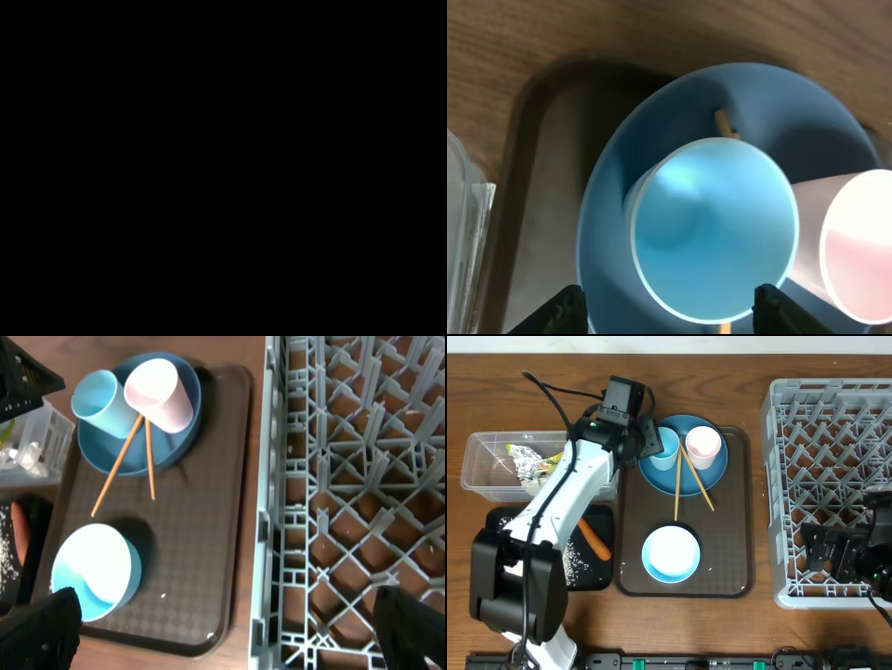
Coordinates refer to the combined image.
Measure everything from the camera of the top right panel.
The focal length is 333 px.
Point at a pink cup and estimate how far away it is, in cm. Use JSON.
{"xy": [873, 245], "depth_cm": 18.1}
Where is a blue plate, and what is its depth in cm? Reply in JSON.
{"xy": [605, 229], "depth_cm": 19.2}
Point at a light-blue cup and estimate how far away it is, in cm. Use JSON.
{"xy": [710, 225], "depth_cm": 20.9}
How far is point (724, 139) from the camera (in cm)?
13.8
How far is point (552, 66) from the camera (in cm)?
20.0
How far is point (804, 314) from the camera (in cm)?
7.3
